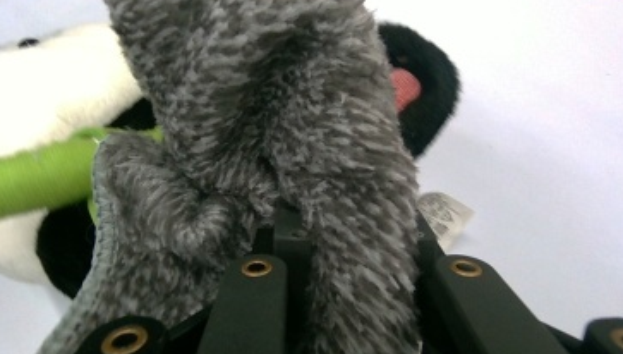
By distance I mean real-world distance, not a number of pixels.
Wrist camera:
Q: How far is it from the point at (405, 315) over to the point at (455, 9)?
A: 26.0 centimeters
Q: What is the depth value of the small white tag?
A: 20.3 centimeters
